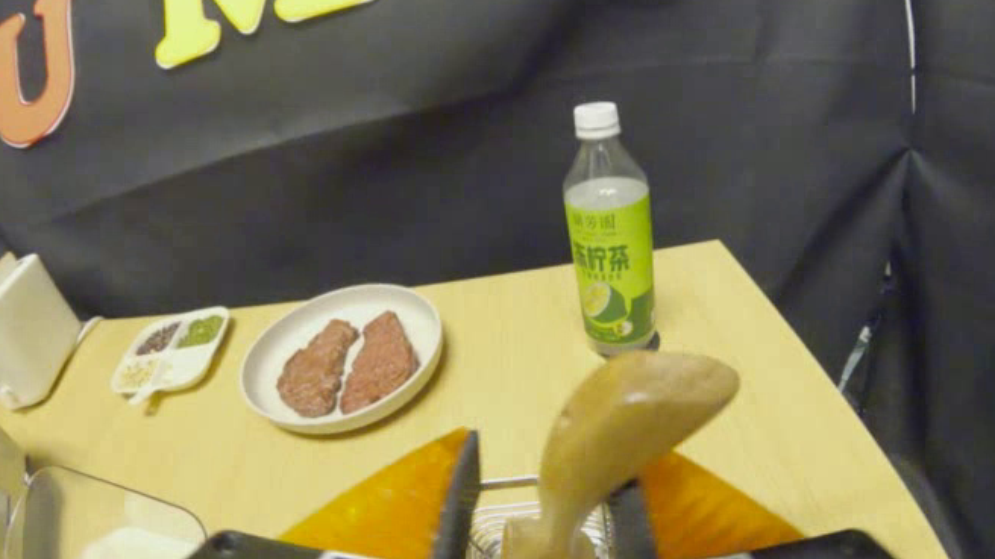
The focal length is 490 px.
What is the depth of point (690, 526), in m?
0.083
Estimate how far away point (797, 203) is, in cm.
64.7
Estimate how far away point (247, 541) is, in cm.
6.1
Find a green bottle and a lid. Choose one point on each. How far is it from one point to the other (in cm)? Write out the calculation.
Green bottle: pixel (607, 194), depth ≈ 32.4 cm
Lid: pixel (593, 115), depth ≈ 31.2 cm
Gap across the image ≈ 6.0 cm
Depth gap = 32.4 - 31.2 = 1.2 cm
Total distance = sqrt(gap across the image^2 + depth gap^2) = sqrt(6.0^2 + 1.2^2) = 6.1 cm
